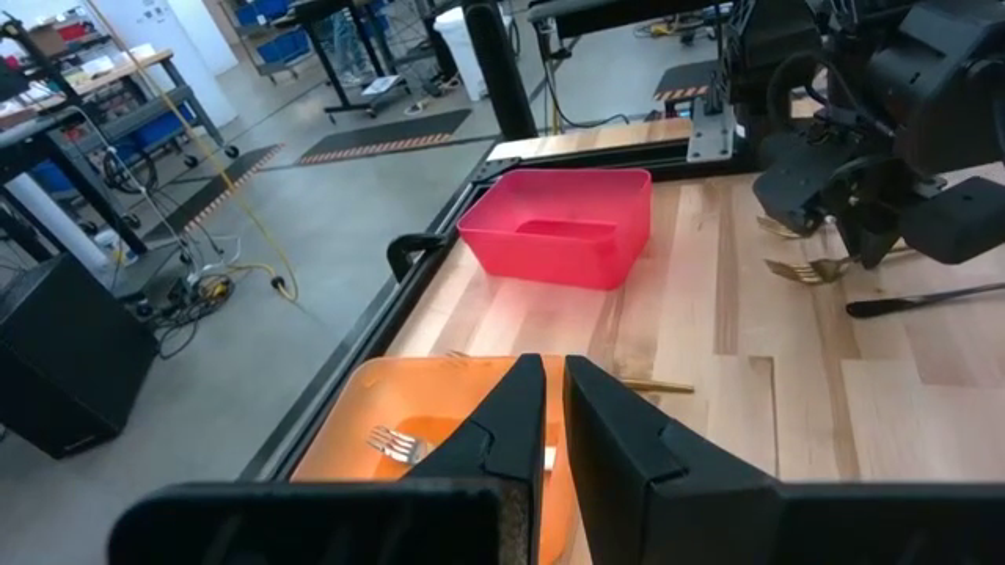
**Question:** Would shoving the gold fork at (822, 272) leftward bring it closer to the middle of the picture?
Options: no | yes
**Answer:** yes

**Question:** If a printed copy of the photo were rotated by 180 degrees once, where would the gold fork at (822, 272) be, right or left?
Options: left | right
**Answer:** left

